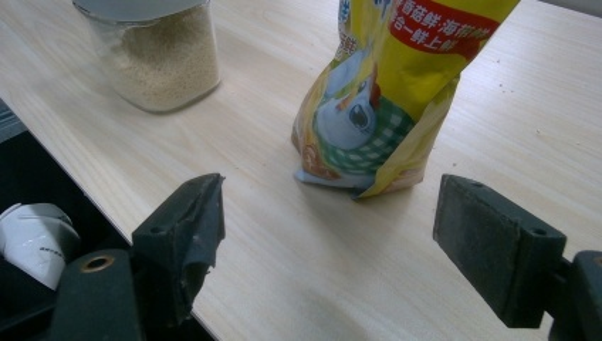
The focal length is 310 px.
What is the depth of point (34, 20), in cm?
32.1
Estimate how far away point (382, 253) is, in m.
0.166
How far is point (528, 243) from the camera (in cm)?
6.6
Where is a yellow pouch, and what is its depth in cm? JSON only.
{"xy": [376, 103], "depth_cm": 10.7}
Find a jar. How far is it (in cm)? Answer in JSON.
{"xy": [154, 34], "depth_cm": 18.8}
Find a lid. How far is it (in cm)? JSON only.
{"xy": [137, 14], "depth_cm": 17.1}
